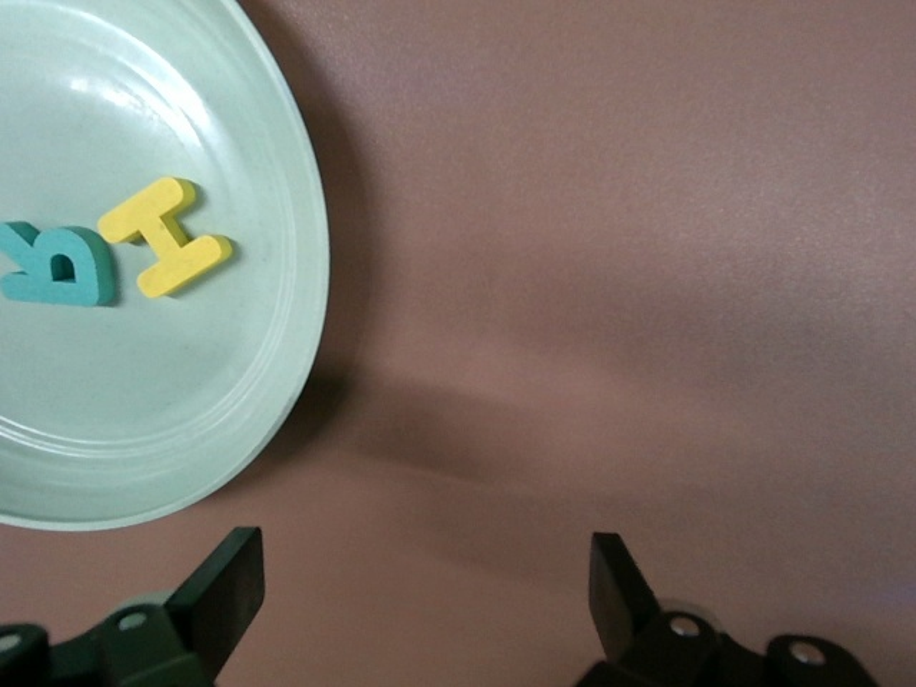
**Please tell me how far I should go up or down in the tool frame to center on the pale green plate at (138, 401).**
up: 4.0 centimetres

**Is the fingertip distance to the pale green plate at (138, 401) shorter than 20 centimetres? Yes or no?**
yes

